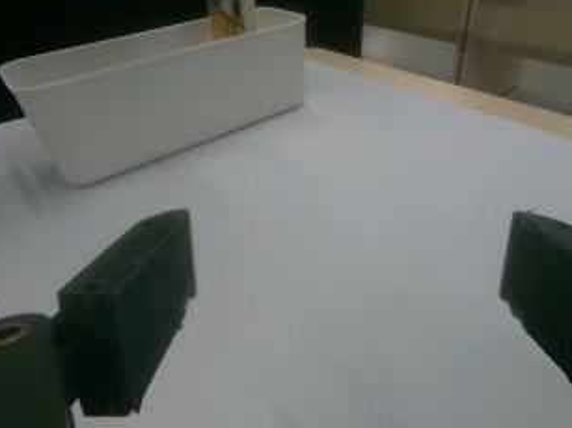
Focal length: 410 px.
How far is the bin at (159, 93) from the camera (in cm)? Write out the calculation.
True size ≈ 26.4 cm
Edges: (35, 130), (304, 23)
Size in the image = √((304 - 35)² + (130 - 23)²) = 289 px
Distance from the camera = focal length · true size / size in the image = 410 · 26.4 / 289 = 37.5 cm
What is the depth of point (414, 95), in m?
0.475
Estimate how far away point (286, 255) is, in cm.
27.6
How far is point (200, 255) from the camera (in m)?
0.281
